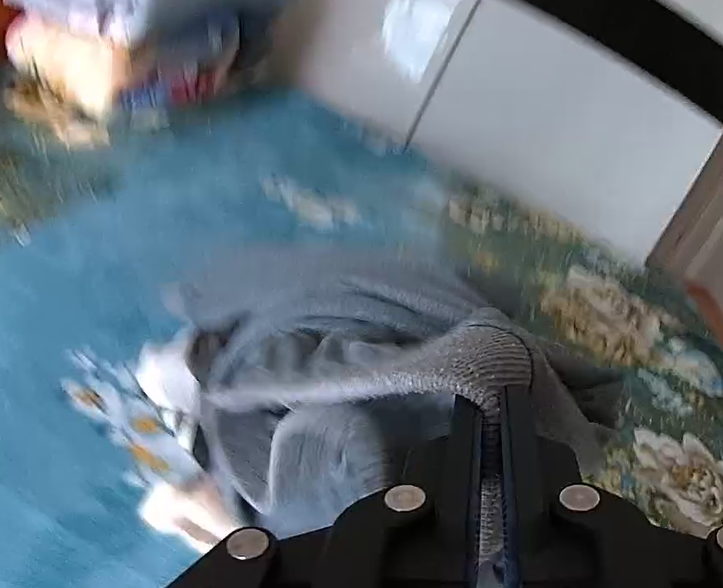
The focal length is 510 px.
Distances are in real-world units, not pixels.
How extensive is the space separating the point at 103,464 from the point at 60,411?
70 mm

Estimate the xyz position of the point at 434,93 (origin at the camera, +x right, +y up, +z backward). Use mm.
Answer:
(233, 692, -1661)

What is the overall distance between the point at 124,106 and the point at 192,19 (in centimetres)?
22.6

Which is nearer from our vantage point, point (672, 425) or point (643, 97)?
point (672, 425)

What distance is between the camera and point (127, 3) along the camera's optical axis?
700mm

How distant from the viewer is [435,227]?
0.983 meters

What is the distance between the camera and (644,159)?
63.05 inches

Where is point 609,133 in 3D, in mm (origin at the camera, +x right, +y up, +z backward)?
(868, 574, -1591)

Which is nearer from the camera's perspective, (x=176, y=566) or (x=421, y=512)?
(x=421, y=512)

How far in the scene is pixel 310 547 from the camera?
0.255ft

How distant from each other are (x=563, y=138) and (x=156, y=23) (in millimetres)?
1408

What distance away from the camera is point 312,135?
1.172m

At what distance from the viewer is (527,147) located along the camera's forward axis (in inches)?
66.42

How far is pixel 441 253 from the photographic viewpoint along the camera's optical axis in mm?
902

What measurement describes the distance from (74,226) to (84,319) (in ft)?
0.592

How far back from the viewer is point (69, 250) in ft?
1.879

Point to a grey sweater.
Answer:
(391,341)

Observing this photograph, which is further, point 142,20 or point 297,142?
point 297,142
